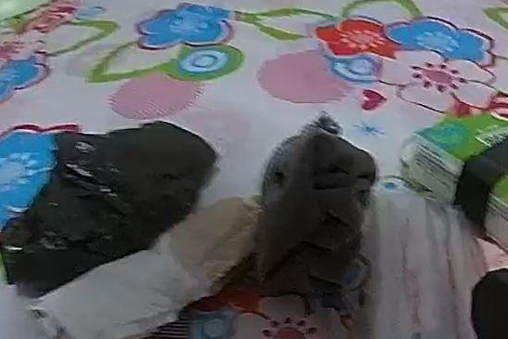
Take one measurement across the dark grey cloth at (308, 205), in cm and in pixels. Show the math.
Real size: about 3.4 cm
Edges: (261, 195), (364, 217)
Size in pixels = sqrt((364 - 261)^2 + (217 - 195)^2) = 105 px
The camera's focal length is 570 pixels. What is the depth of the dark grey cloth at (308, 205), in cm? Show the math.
Distance = focal length * real size / size in pixels = 570 * 3.4 / 105 = 18.5 cm
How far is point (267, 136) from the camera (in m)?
0.275
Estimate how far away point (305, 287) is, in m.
0.194
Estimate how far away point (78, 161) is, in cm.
20.5
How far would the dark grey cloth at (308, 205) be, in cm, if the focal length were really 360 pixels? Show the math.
Distance = focal length * real size / size in pixels = 360 * 3.4 / 105 = 11.7 cm
